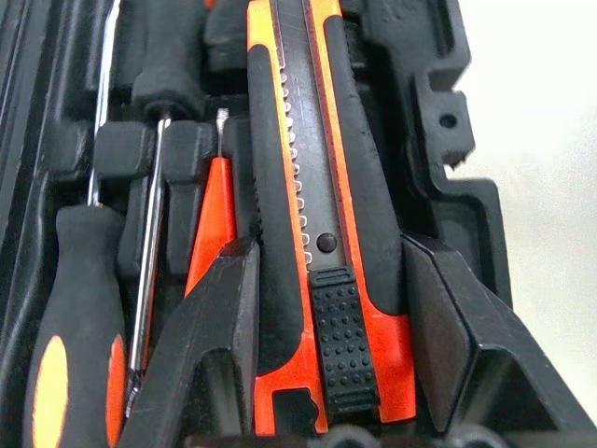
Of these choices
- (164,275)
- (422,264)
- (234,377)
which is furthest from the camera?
(164,275)

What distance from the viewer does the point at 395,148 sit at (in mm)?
107

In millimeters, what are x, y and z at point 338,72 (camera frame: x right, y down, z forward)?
(12, -46, 107)

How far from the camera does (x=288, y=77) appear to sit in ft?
0.359

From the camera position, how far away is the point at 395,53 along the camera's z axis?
111 mm

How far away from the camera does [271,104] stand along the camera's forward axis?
107mm

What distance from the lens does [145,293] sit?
0.341 feet

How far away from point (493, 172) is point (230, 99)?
92 millimetres

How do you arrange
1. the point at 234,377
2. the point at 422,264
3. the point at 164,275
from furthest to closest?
1. the point at 164,275
2. the point at 422,264
3. the point at 234,377

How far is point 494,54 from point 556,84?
0.079ft

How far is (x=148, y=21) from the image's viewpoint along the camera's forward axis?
0.126 m

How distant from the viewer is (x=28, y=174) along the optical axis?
11.5cm

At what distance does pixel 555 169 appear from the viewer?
4.81 inches

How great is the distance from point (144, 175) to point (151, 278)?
32 mm

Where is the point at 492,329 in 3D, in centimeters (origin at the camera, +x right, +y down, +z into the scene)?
(3.4, 1.8, 6.2)

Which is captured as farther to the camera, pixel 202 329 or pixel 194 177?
pixel 194 177

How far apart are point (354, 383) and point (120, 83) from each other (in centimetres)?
12.1

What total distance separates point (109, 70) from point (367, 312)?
11.8 cm

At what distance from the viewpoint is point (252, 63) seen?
112mm

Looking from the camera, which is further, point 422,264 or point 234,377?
point 422,264

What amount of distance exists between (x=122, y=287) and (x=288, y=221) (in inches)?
2.09

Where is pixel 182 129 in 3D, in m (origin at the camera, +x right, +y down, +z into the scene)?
(-0.035, -0.031, 0.114)

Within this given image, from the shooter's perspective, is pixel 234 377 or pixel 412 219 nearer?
pixel 234 377
